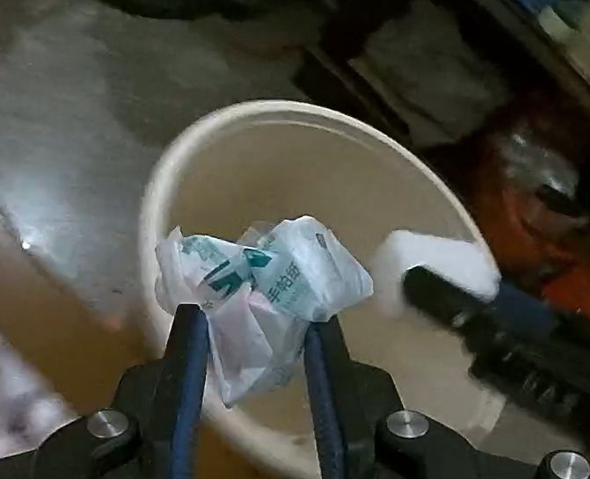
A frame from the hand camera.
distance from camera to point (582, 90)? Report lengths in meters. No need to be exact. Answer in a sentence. Along the camera's viewing axis, point (582, 90) is 0.77 meters out.
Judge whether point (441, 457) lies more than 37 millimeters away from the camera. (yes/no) yes
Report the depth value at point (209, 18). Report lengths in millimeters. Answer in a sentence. From the lens, point (209, 18) is about 1113 millimeters away.
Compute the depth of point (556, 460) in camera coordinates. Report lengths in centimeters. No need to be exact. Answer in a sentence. The z-distance from the camera to point (556, 460) is 7 centimeters.
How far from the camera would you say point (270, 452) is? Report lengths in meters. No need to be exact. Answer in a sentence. The distance between the lens and point (270, 452) is 0.24 meters.
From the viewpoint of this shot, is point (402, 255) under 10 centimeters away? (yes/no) no
